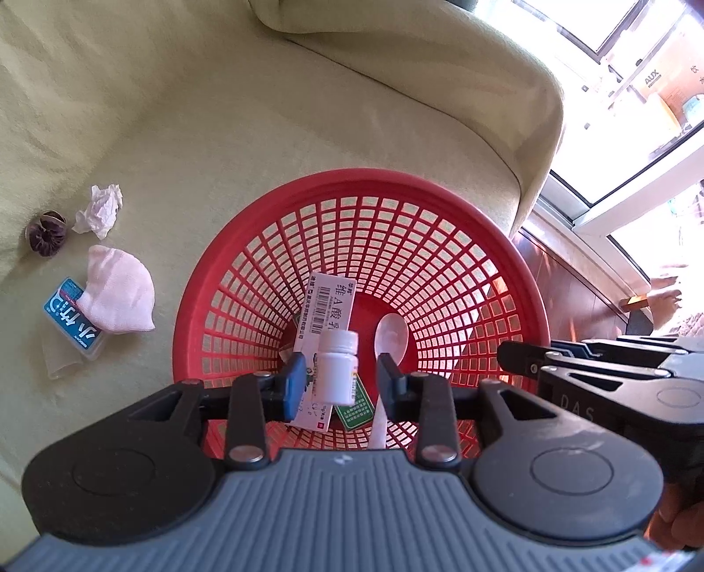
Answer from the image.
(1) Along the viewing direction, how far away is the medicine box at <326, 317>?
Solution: 25.6cm
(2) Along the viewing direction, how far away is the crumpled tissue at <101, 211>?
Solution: 30.2cm
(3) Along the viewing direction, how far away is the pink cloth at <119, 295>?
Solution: 26.9cm
